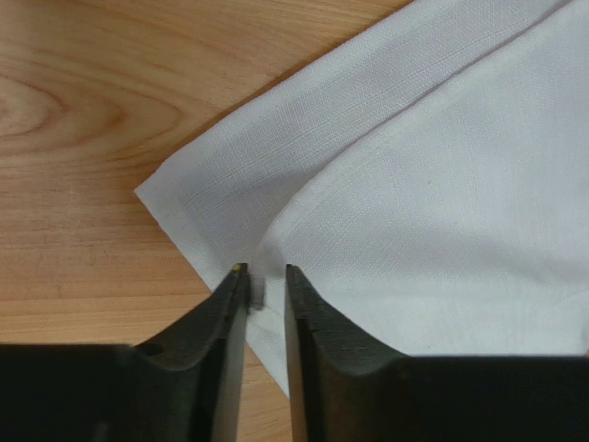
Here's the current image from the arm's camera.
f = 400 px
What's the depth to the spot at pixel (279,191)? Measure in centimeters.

15.9 centimeters

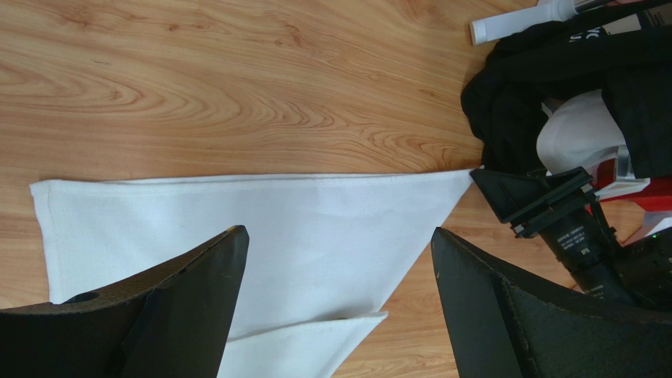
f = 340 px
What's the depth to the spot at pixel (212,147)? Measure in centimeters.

32.7 centimeters

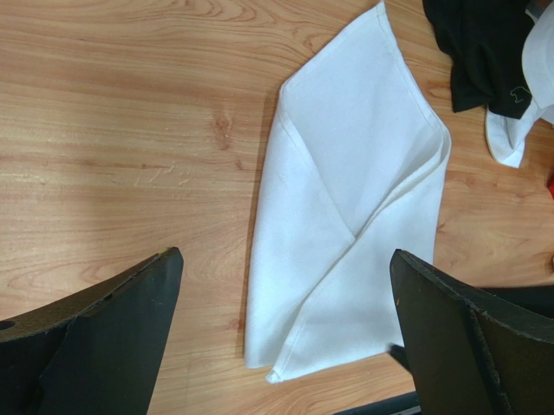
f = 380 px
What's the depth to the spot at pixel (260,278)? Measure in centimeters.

34.0 centimeters

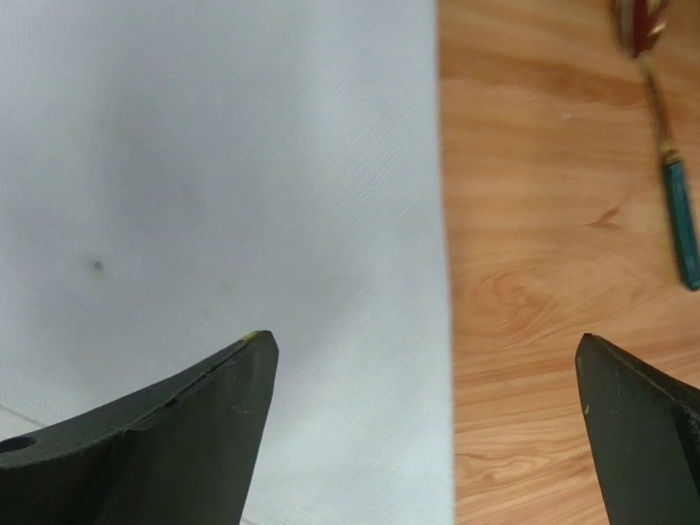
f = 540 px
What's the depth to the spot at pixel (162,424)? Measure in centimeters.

9.1 centimeters

